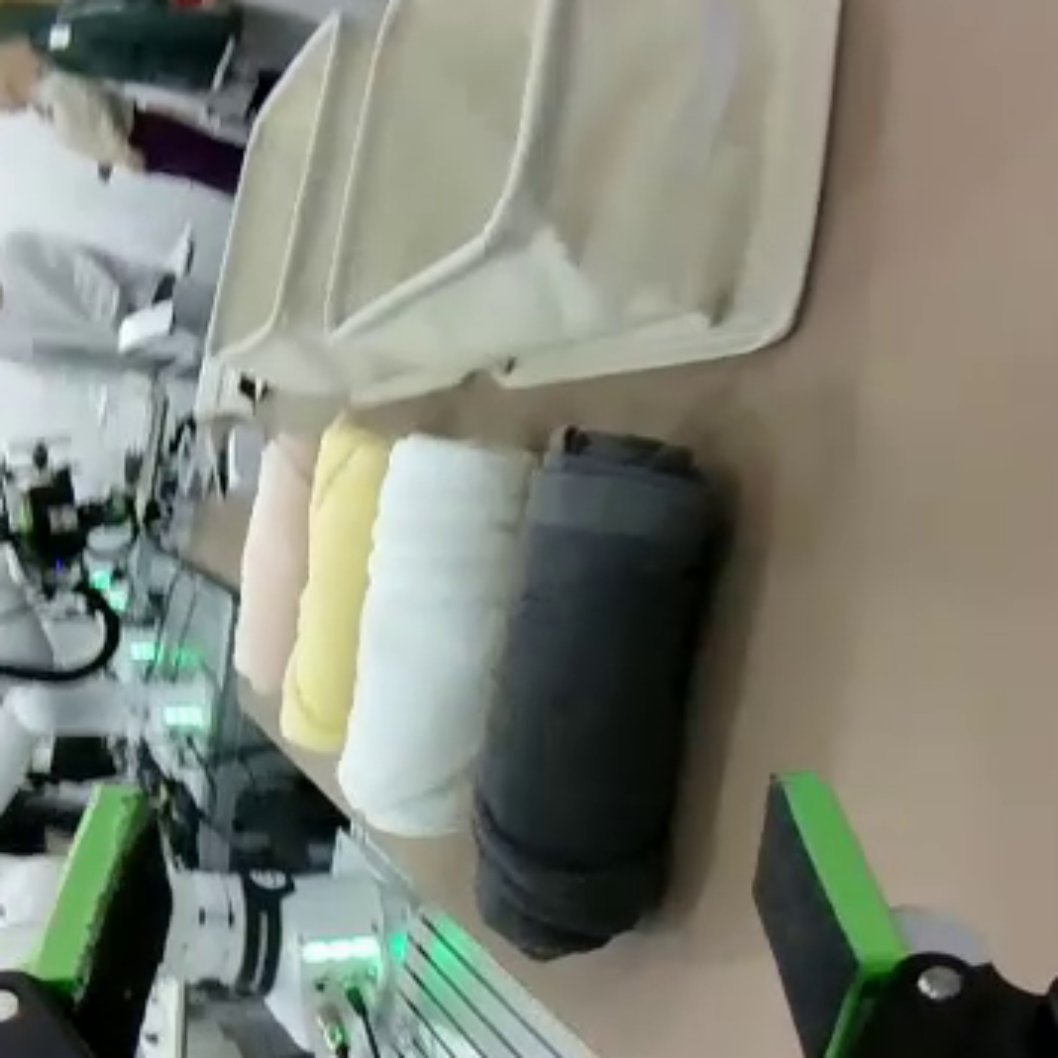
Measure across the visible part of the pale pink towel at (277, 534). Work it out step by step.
Real span: about 21.3 cm
Endpoints: (255, 691), (291, 438)
Apparent span = sqrt((291 - 255)^2 + (691 - 438)^2) = 256 px
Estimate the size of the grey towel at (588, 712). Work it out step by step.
Real span: about 20.8 cm
Endpoints: (552, 954), (630, 437)
Apparent span = sqrt((630 - 552)^2 + (954 - 437)^2) = 523 px
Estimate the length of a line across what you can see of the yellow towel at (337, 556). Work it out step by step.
Real span: about 21.7 cm
Endpoints: (309, 748), (357, 425)
Apparent span = sqrt((357 - 309)^2 + (748 - 425)^2) = 327 px
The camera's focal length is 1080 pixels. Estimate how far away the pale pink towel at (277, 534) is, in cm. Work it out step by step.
Distance from the camera = focal length * real span / apparent span = 1080 * 21.3 / 256 = 89.9 cm
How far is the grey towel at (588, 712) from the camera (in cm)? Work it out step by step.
Distance from the camera = focal length * real span / apparent span = 1080 * 20.8 / 523 = 43.0 cm
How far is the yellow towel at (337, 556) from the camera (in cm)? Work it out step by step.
Distance from the camera = focal length * real span / apparent span = 1080 * 21.7 / 327 = 71.7 cm
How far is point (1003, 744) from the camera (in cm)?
29.1
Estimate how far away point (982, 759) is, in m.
0.296
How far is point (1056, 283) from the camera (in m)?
0.295
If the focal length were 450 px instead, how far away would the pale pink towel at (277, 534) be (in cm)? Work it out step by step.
Distance from the camera = focal length * real span / apparent span = 450 * 21.3 / 256 = 37.4 cm
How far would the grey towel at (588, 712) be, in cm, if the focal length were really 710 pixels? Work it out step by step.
Distance from the camera = focal length * real span / apparent span = 710 * 20.8 / 523 = 28.2 cm
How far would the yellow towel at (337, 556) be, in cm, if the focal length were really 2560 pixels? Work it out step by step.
Distance from the camera = focal length * real span / apparent span = 2560 * 21.7 / 327 = 169.9 cm
